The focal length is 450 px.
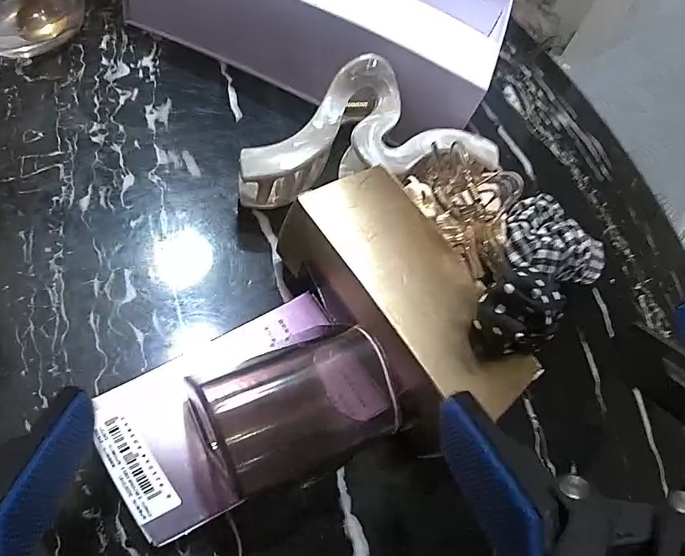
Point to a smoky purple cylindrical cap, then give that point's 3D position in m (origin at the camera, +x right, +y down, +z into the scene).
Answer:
[293,414], at (-0.013, 0.039, 0.121)

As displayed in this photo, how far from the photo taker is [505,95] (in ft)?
1.032

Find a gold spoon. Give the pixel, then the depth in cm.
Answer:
[42,20], 18.0 cm

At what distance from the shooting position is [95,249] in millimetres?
158

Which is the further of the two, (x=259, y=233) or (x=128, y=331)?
(x=259, y=233)

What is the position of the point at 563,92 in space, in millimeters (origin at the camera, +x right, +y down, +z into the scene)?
(218, -170, 364)

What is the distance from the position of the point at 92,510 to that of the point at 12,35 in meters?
0.250

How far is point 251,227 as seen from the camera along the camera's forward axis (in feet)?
0.607

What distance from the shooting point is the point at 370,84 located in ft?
0.641

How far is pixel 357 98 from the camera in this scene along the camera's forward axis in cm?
19.9

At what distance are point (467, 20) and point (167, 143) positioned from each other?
30.7 centimetres

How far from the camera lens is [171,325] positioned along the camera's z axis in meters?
0.155

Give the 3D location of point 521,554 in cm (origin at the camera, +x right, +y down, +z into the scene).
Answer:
(3.4, 4.8, 6.3)

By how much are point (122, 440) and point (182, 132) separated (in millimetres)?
148

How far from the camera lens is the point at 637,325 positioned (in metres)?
0.240

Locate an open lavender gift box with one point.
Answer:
[316,4]

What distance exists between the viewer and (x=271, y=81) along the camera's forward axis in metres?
0.235

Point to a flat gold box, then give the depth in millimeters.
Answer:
(396, 269), 147 millimeters

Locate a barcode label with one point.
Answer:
(139, 471)

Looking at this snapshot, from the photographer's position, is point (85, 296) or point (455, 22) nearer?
point (85, 296)

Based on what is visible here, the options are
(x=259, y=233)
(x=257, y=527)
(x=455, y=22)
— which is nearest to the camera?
(x=257, y=527)

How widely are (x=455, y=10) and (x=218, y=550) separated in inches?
16.76

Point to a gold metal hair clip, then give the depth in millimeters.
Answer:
(461,202), 172 millimeters
